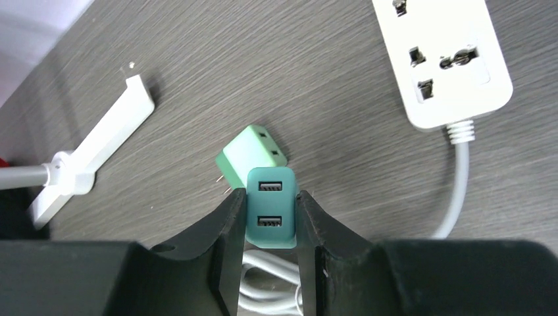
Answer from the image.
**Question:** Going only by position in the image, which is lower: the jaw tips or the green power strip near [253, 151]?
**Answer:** The jaw tips.

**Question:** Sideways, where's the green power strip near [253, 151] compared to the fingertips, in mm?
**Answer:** 14 mm to the left.

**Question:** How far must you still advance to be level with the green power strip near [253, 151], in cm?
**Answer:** About 6.2 cm.

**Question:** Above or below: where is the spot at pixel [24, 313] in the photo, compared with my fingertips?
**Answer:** Below.

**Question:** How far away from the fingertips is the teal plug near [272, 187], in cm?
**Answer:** About 0.6 cm.

